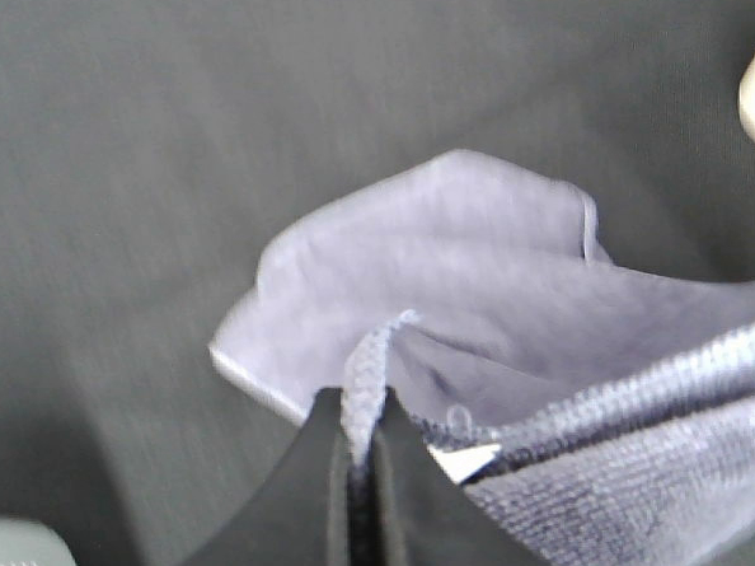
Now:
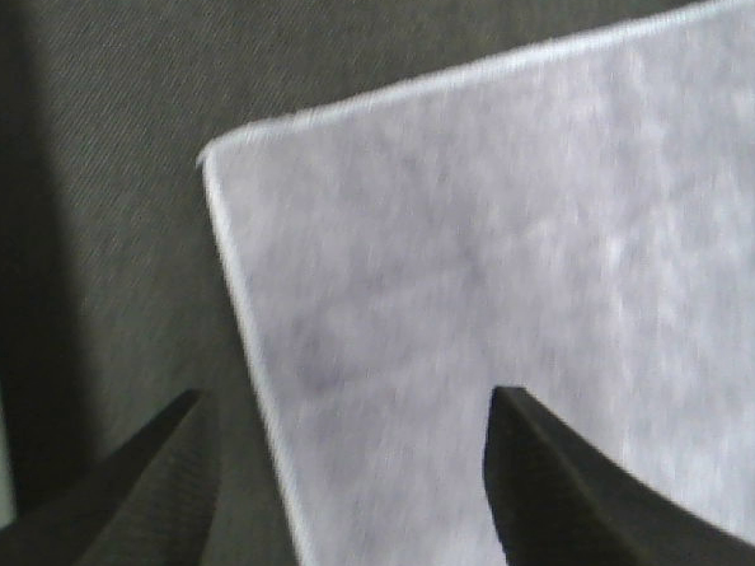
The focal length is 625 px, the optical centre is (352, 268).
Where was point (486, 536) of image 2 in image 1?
out of view
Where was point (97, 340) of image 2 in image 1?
out of view
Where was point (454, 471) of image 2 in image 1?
out of view
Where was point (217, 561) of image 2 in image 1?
out of view
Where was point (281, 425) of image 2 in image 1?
out of view
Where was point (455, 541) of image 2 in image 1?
out of view
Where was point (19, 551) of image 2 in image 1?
on the gripper
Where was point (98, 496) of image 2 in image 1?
on the gripper
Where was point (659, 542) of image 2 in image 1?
on the gripper
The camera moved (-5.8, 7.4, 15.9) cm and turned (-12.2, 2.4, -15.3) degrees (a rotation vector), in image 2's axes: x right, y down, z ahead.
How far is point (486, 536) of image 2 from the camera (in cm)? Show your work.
In image 1: out of view, so can't triangulate
Depth ≈ 23.9 cm
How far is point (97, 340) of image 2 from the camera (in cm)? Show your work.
In image 1: out of view, so can't triangulate
Depth ≈ 24.6 cm
